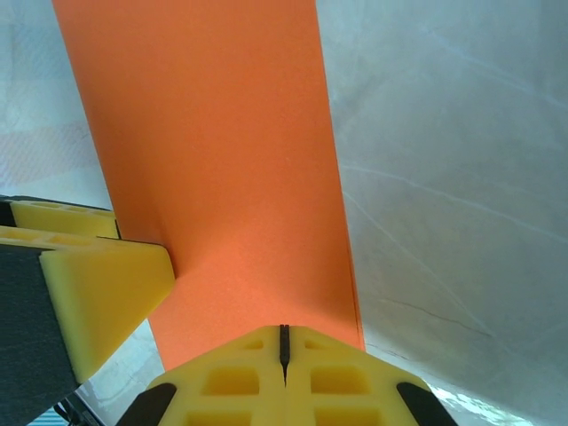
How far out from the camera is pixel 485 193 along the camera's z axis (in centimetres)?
6.5

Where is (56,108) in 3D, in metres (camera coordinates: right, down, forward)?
(-0.119, -0.056, 0.184)

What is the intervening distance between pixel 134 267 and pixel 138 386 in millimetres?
209

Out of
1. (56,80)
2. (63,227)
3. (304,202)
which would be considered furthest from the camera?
(56,80)

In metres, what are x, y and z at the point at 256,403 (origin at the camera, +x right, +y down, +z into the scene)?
(-0.004, 0.032, 0.058)

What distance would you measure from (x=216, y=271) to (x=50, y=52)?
141 mm

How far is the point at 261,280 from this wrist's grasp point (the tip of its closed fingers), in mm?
22

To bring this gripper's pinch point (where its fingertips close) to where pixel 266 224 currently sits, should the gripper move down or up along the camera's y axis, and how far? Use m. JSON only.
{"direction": "up", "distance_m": 0.032}

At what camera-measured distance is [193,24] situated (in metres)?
0.091

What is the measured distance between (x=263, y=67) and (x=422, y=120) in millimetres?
40

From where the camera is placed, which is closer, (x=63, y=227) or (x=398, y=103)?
(x=398, y=103)

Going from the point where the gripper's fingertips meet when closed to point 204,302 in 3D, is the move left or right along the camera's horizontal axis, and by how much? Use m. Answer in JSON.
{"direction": "left", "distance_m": 0.028}

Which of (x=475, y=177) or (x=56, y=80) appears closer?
(x=475, y=177)

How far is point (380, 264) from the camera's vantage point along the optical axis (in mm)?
85

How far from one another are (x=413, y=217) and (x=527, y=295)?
0.084ft

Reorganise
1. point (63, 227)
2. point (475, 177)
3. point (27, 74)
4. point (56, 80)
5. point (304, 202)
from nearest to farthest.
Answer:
point (475, 177), point (304, 202), point (63, 227), point (56, 80), point (27, 74)

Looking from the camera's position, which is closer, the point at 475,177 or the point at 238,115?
the point at 475,177

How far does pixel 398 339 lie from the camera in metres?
0.090

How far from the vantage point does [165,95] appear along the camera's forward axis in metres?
0.101

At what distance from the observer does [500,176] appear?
0.062 metres

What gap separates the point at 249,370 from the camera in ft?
0.231

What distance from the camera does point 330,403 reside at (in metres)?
0.058

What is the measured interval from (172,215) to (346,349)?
7.0 centimetres

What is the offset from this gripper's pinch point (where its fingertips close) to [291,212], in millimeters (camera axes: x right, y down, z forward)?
(2, -36, 2)

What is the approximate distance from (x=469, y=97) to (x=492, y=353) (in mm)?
54

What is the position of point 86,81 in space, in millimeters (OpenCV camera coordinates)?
(-62, -43, 112)

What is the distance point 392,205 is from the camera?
0.256 feet
